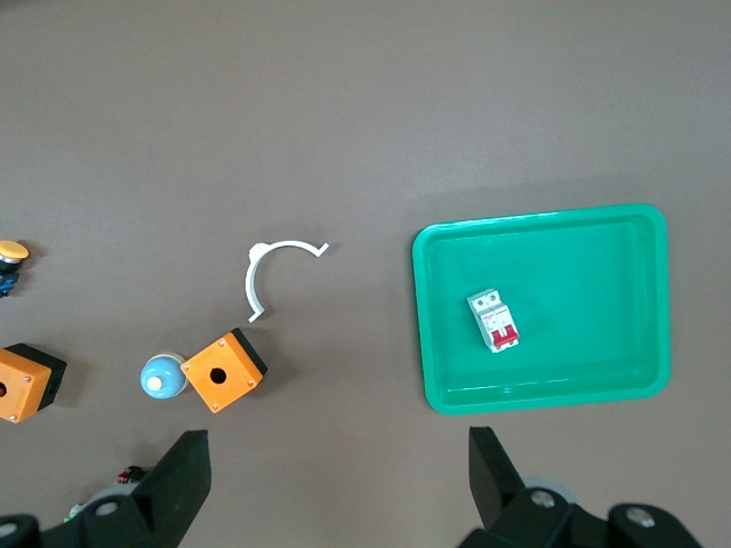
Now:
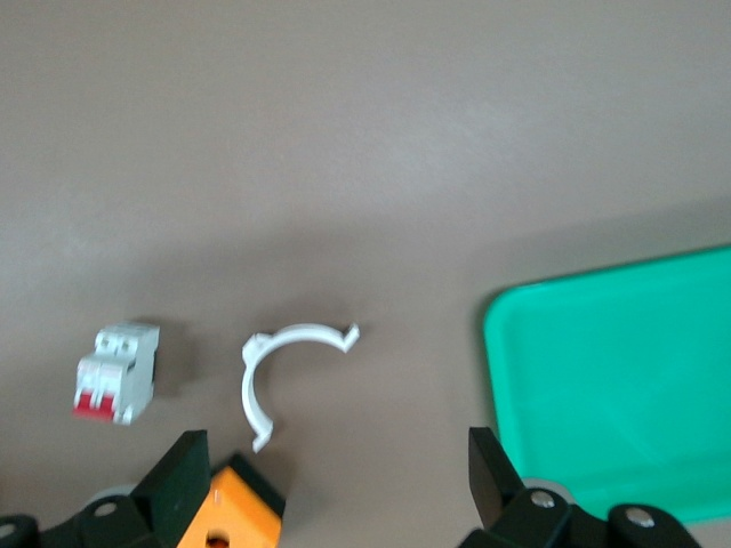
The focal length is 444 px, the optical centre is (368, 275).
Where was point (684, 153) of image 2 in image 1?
[557, 146]
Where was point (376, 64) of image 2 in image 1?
[355, 71]
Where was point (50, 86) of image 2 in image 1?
[148, 67]
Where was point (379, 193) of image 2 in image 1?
[351, 154]
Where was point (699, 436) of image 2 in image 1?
[565, 349]
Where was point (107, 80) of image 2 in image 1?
[184, 67]
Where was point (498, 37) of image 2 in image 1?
[436, 60]
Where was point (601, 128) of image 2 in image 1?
[501, 124]
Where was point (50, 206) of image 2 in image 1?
[136, 144]
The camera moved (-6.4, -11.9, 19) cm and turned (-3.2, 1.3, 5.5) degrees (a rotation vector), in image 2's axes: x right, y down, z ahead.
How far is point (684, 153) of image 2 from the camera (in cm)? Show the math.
Match in image 1: (557, 146)
Lens distortion: small
Without the rotation = (557, 146) rotated by (3.2, -1.3, -5.5) degrees = (534, 103)
Parallax in x = 534 - 684 = -150 px
Pixels from centre = 534 - 368 = 166 px
Depth = (focal length * move right - pixels from centre * move ahead) / parallax = (444 * (-6.4) - 166 * 19) / (-150) = (-2841.6 - 3154) / (-150) = -5995.6 / (-150) = 40.0 cm
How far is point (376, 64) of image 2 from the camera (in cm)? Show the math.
Match in image 1: (355, 71)
Lens distortion: small
Without the rotation = (355, 71) rotated by (3.2, -1.3, -5.5) degrees = (323, 43)
Parallax in x = 323 - 376 = -53 px
Pixels from centre = 323 - 368 = -45 px
Depth = (focal length * move right - pixels from centre * move ahead) / parallax = (444 * (-6.4) - (-45) * 19) / (-53) = (-2841.6 - (-855)) / (-53) = -1986.6 / (-53) = 37.5 cm
